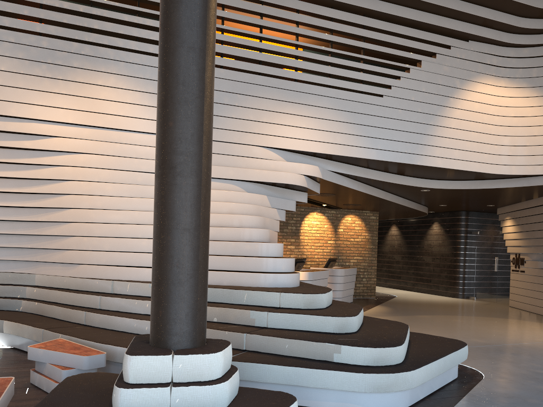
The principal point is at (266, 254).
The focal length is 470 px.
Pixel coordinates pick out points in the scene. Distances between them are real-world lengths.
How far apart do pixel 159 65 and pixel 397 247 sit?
1514 cm

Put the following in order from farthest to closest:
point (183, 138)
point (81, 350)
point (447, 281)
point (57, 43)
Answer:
point (447, 281), point (57, 43), point (81, 350), point (183, 138)

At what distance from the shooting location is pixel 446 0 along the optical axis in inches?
300

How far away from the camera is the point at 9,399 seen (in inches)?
127

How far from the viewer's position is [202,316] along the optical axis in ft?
10.1

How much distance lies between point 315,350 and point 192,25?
2773mm

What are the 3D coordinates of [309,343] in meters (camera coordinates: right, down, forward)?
(0.40, 0.80, 4.22)

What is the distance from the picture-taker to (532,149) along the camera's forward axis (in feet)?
28.3

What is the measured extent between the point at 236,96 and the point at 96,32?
201 cm

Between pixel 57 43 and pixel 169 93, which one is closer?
pixel 169 93

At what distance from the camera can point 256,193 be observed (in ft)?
23.0

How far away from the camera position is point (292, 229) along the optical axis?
12.7m

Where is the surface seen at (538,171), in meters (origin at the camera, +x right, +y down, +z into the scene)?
(5.01, -1.52, 8.59)

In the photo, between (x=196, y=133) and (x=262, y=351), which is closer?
(x=196, y=133)

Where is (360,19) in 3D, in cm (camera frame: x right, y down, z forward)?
(153, -380, 756)

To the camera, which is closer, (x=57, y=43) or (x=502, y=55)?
(x=57, y=43)

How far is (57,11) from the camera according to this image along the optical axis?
6.04m

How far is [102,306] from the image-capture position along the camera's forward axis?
5633mm

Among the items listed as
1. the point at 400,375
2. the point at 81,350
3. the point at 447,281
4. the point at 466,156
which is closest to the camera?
the point at 400,375

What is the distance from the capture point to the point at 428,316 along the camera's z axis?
10.1 metres

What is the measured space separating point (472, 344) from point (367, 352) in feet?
12.7

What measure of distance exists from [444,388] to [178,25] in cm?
412

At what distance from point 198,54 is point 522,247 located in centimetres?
1133
